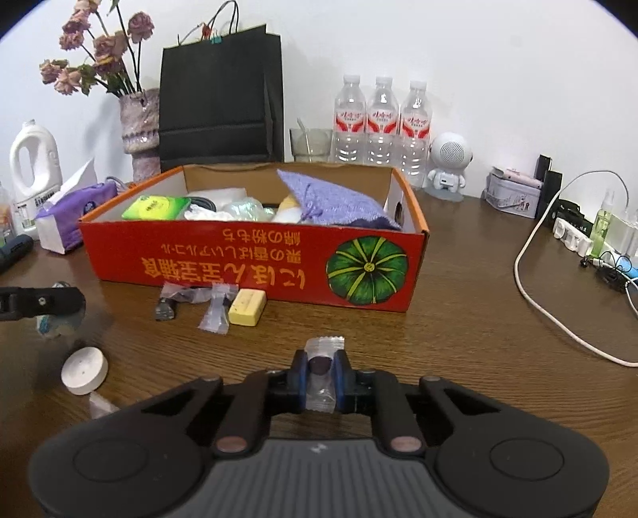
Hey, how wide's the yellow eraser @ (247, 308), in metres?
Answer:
Something like 0.025 metres.
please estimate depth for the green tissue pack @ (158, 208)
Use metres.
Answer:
0.268 metres, roughly.
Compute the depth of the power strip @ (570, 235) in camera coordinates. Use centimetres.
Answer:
I'd estimate 37.2 centimetres.
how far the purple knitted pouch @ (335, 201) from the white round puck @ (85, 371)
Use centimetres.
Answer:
I'd say 24.1 centimetres.
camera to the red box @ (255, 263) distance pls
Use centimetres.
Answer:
Approximately 22.3 centimetres.
